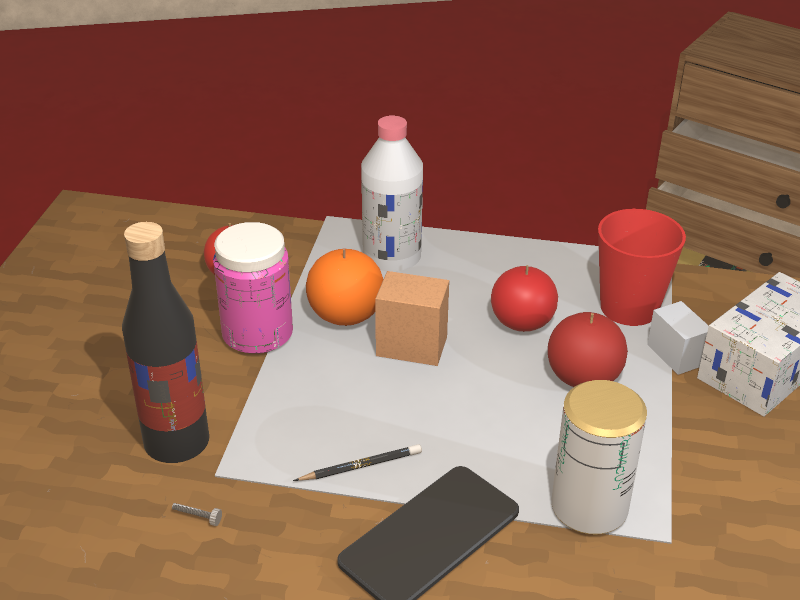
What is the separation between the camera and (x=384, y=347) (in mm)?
1132

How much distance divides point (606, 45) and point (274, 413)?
3.019 meters

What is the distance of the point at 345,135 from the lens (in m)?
3.340

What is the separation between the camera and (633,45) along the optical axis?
382.4 cm

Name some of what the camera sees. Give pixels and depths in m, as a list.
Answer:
- pencil (362, 463): 1.018 m
- jar (253, 287): 1.087 m

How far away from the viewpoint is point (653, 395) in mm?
1100

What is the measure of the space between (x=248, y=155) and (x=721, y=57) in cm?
143.2

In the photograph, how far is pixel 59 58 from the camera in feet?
12.218

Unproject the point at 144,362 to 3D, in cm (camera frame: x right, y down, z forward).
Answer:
(-21.4, 5.2, 95.6)

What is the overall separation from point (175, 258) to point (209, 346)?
16.2 cm

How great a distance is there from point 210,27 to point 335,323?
2.977 meters

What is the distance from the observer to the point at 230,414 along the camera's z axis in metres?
1.078

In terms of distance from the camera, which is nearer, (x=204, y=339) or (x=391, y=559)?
(x=391, y=559)

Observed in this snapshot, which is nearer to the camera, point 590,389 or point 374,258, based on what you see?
point 590,389

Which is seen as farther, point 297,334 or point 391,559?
point 297,334

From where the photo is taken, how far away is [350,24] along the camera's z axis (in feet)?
12.934

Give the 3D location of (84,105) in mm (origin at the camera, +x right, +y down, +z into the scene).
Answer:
(-959, -591, 3474)

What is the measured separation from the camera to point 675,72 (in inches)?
144.48
